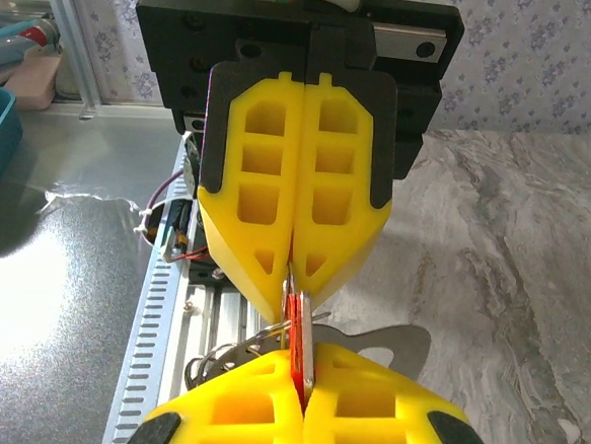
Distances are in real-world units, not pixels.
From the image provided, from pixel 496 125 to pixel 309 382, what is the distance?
872 millimetres

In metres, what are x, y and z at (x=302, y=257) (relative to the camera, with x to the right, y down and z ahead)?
(0.002, 0.009, 0.100)

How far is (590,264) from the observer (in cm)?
51.8

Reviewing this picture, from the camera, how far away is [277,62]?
11.2 centimetres

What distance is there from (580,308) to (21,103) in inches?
34.56

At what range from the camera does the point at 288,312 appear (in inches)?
3.80

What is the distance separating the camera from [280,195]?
101 millimetres

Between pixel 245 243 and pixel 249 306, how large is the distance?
351 mm

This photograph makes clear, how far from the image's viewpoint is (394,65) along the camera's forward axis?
0.136 m

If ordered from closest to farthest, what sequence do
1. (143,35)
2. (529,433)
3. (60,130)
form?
(143,35) → (529,433) → (60,130)

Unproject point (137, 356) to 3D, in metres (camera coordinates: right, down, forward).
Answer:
(-0.155, 0.132, 0.388)

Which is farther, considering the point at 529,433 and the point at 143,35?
the point at 529,433

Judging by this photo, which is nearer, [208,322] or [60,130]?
[208,322]

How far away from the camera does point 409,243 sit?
1.709ft

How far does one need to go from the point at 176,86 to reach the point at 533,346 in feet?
1.493

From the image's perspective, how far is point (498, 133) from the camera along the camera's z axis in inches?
29.11

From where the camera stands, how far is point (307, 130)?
0.345ft
